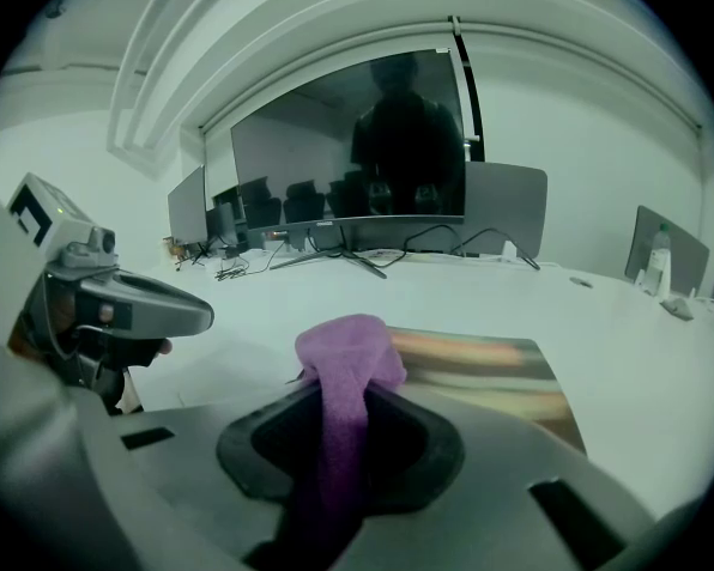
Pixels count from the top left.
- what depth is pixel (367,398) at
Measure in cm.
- 9.1 cm from the camera.
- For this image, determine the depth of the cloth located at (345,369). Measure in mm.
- About 91 mm from the camera.
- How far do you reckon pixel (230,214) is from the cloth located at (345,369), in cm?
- Best guess: 90.5 cm.
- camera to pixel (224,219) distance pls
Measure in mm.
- Roughly 718 mm from the viewpoint.
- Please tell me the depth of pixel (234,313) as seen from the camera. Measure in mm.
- Looks like 272 mm.
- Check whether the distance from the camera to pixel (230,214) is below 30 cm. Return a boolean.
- false
